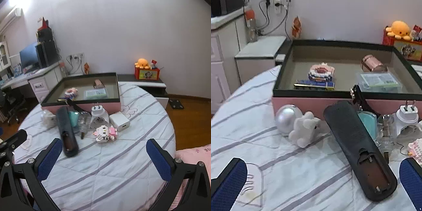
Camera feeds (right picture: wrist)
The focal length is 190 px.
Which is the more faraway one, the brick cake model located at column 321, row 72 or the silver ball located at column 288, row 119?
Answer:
The brick cake model
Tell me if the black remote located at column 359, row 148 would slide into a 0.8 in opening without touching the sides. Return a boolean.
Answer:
False
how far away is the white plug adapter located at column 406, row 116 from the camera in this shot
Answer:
Approx. 10.4 in
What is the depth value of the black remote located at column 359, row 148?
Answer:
Approx. 9.2 in
